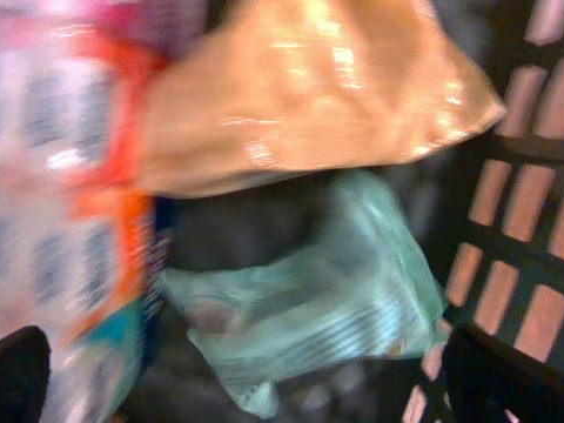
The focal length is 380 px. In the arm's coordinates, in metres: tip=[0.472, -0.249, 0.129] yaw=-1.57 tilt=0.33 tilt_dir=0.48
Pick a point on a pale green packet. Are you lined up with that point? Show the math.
Pale green packet: at (344, 303)
Spot straight below the gripper: (292, 242)
Offset right in the picture ~ 0.026 m
Offset up in the picture ~ -0.015 m
Picture right, in the arm's axes = (cos(yaw), sin(yaw)) = (cos(-1.57), sin(-1.57)) = (0.001, -1.000)
Picture up, in the arm's axes = (-sin(yaw), cos(yaw)) = (1.000, 0.001)
Move = offset right * picture right + offset up * picture up = 0.026 * (0.001, -1.000) + (-0.015) * (1.000, 0.001) = (-0.015, -0.026) m
New position = tip + move = (0.472, -0.249) + (-0.015, -0.026) = (0.457, -0.275) m
Distance to move = sqrt((-0.015)**2 + (-0.026)**2) = 0.030 m
Lined up (within 0.02 m)? 0.030 >= 0.02, so no
